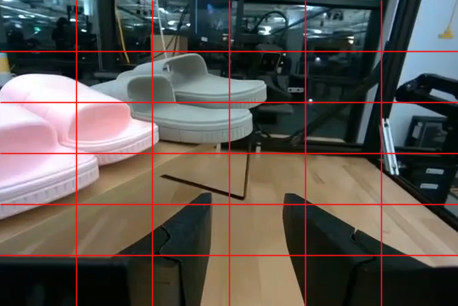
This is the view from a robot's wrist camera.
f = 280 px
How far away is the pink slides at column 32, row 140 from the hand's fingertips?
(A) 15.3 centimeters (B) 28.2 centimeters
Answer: A
